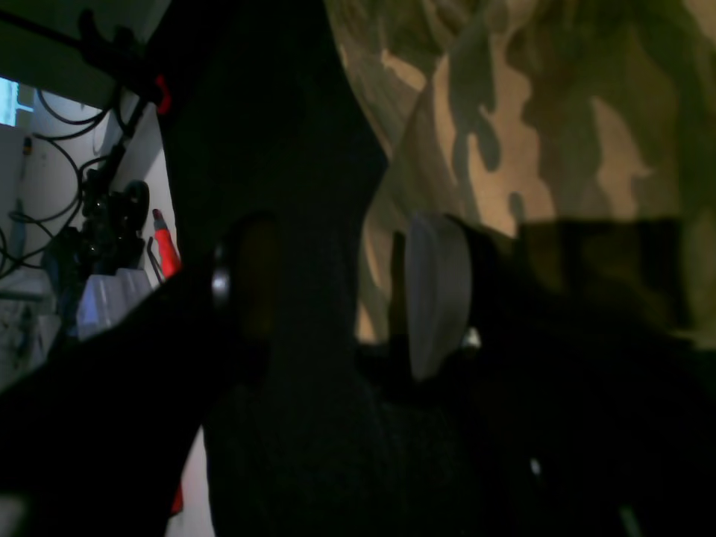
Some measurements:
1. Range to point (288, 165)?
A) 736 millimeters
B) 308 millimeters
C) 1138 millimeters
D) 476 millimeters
B
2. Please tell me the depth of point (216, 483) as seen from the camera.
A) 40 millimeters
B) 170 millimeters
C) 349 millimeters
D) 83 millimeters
C
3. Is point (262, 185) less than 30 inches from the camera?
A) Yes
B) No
A
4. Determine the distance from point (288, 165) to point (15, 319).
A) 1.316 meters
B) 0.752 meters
A
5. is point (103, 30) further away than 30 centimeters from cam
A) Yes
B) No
A
